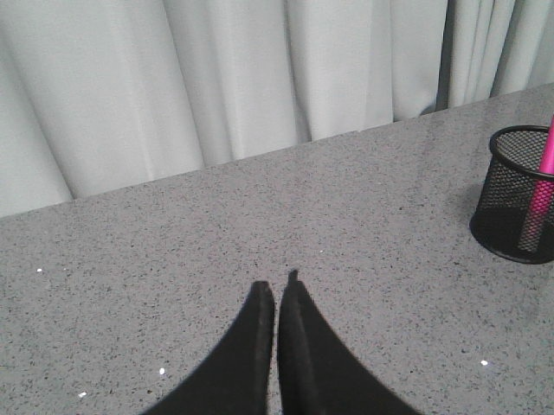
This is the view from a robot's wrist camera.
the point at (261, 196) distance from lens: 49.2cm.
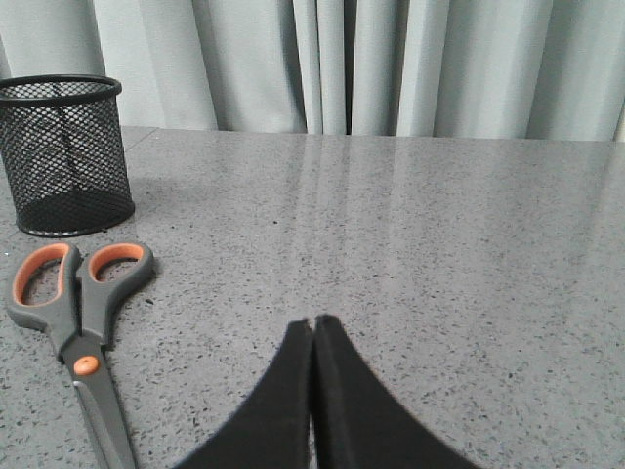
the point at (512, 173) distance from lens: 47.9cm.
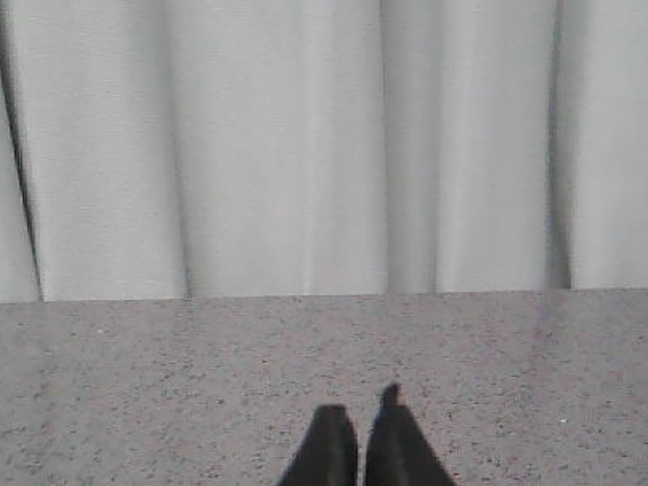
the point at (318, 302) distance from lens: 61.2cm.
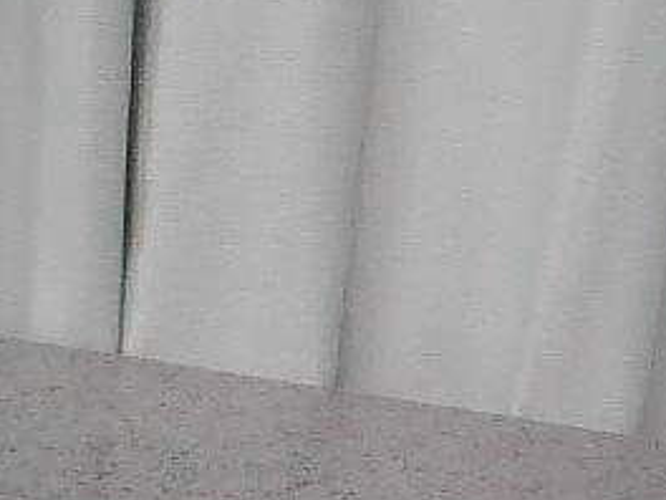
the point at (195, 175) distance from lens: 61.5cm.
